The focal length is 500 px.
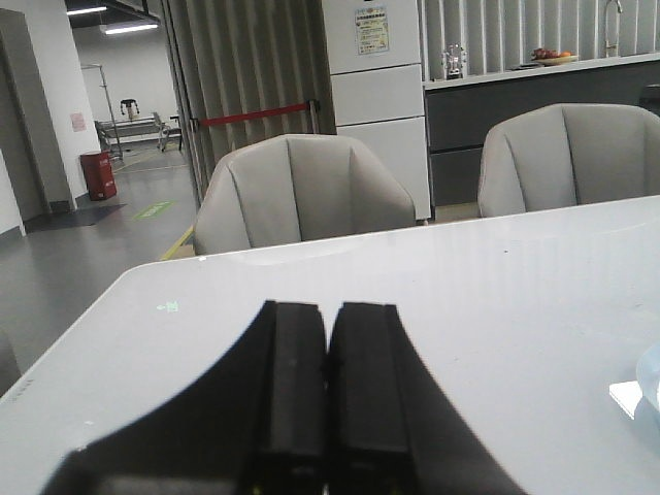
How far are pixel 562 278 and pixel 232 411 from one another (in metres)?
0.637

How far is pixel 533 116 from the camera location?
1.130 metres

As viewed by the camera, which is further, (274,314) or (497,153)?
(497,153)

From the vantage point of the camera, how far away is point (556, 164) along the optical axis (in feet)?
3.630

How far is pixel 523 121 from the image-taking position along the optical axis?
112.0 centimetres

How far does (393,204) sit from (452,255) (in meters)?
0.362

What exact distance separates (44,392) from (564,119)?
1.090 metres

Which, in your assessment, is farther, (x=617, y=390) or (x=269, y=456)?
(x=617, y=390)

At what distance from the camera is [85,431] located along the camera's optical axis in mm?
462

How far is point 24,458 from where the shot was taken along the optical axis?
0.437 metres

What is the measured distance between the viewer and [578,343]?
49.1 centimetres

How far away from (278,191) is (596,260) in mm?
715

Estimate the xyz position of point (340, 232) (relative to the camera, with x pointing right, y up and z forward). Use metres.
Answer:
(0.023, -0.019, 1.186)

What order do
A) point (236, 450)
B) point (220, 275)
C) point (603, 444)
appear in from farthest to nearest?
point (220, 275)
point (603, 444)
point (236, 450)

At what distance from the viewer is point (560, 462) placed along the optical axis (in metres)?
0.353

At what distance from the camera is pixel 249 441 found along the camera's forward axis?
0.070 meters

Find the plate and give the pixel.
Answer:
(650, 383)

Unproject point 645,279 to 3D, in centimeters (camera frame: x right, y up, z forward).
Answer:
(37.2, -6.6, 60.4)
